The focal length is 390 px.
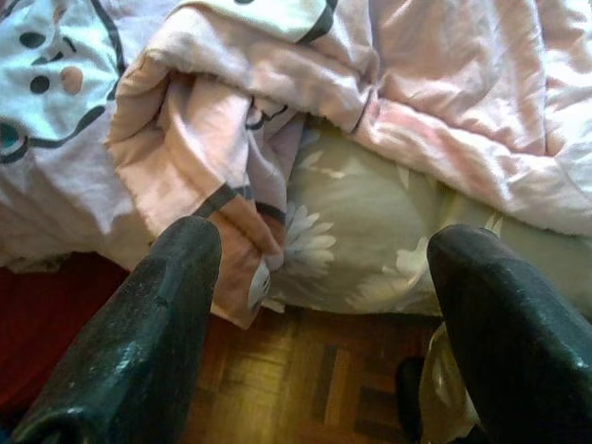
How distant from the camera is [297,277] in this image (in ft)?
1.206

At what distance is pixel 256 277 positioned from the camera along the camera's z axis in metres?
0.279

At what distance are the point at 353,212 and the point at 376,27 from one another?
14.6 centimetres

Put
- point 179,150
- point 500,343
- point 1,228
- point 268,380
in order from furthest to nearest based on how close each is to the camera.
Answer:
point 268,380 > point 1,228 > point 179,150 > point 500,343

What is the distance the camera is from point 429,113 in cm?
29.4

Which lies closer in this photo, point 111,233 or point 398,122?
point 398,122

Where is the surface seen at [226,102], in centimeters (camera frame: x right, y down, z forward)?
(-4.8, -8.2, 26.3)

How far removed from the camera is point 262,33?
26.0 cm

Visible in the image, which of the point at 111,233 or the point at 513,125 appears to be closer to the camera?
the point at 513,125

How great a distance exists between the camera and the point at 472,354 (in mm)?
79

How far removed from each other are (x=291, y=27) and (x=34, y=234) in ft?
1.172

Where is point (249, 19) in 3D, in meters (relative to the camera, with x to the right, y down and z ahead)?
(-0.031, -0.136, 0.254)

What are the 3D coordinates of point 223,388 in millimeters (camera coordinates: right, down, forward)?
(-135, 309, 708)

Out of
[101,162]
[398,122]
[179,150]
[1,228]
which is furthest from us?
[1,228]

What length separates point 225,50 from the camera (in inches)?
10.04

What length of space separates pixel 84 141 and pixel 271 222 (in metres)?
0.200

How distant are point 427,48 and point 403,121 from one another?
0.190 feet

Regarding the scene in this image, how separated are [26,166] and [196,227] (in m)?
0.366

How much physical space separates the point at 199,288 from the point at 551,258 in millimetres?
289

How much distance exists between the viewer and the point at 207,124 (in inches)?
10.23

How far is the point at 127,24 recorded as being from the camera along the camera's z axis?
1.272ft

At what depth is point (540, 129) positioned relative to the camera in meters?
0.267

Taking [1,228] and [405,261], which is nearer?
[405,261]
